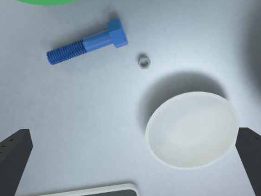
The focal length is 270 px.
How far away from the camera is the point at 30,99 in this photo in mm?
245

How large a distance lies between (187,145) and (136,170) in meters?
0.063

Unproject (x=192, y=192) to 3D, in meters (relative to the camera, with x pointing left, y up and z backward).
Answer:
(-0.071, -0.109, -0.308)

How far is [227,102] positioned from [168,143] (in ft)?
0.236

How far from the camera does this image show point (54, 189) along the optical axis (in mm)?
299

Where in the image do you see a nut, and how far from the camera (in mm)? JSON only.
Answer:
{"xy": [146, 66], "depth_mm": 230}

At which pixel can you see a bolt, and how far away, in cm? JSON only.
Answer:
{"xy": [90, 43], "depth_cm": 20.7}

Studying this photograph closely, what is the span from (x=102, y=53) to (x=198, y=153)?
0.138m

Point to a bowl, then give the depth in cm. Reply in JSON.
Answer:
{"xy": [192, 131], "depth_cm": 26.2}

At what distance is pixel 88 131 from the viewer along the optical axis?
264mm

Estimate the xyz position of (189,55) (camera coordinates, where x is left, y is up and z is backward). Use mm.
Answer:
(-51, 36, -230)

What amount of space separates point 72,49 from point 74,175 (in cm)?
14.7

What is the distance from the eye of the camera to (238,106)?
255mm

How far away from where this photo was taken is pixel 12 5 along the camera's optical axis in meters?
0.206

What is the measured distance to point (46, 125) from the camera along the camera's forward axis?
25.8 centimetres

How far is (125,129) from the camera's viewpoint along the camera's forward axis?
26.4 cm

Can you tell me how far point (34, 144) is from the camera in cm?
26.9
